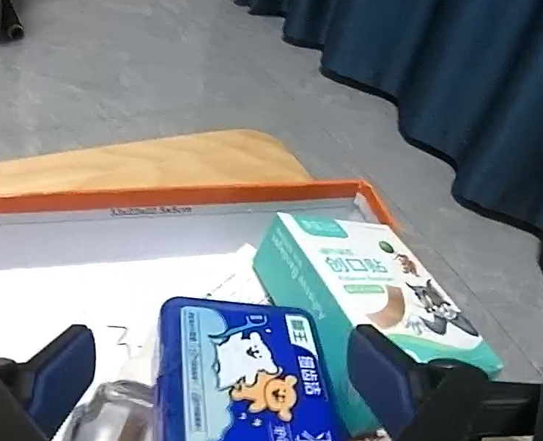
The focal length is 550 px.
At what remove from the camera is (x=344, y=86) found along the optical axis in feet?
4.450

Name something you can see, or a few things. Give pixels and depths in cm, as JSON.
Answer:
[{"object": "orange-rimmed tray", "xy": [143, 200], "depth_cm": 24.8}]

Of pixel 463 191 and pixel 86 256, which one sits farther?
pixel 463 191

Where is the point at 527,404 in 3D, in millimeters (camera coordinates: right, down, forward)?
(50, 36, 94)

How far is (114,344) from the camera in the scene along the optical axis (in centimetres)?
23.2

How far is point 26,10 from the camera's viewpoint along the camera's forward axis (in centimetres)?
126.6

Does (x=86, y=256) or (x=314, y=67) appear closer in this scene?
(x=86, y=256)

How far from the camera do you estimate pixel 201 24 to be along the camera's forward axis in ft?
4.679

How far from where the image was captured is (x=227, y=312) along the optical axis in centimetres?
19.3

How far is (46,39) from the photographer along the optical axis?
1.185 meters

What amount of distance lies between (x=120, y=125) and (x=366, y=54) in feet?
2.102

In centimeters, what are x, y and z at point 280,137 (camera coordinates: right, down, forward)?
(1.9, -17.0, 111.8)

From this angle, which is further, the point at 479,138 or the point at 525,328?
the point at 479,138

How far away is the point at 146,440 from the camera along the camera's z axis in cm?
18.3

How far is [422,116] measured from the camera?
119.1cm

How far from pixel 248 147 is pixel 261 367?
0.222 m

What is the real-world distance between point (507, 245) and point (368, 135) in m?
0.393

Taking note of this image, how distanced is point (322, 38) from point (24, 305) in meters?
1.330
